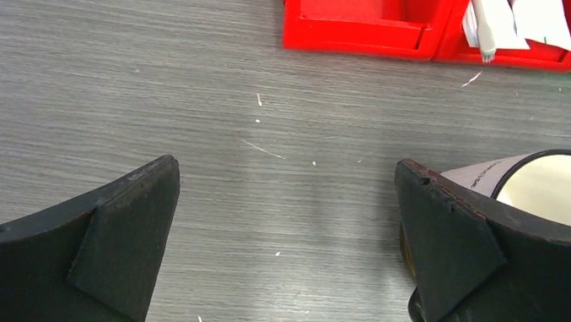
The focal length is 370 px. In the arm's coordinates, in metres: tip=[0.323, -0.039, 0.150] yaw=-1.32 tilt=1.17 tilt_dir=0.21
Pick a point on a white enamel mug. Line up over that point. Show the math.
White enamel mug: pixel (559, 184)
Going straight down, the gripper lands at: (270, 196)
Error right in the picture: about 0.152 m
Error up in the picture: about -0.002 m
Picture right, in the arm's axes = (cos(yaw), sin(yaw)) = (cos(-1.32), sin(-1.32)) = (0.248, -0.969)
Picture up, in the arm's axes = (-sin(yaw), cos(yaw)) = (0.969, 0.248)
Move = error right * picture right + error up * picture up = 0.152 * (0.248, -0.969) + (-0.002) * (0.969, 0.248) = (0.036, -0.148) m
New position = tip + move = (0.323, -0.039) + (0.036, -0.148) = (0.359, -0.187) m
Distance to move = sqrt(0.036^2 + (-0.148)^2) = 0.152 m
Lined up already (within 0.02 m)? 0.152 >= 0.02, so no
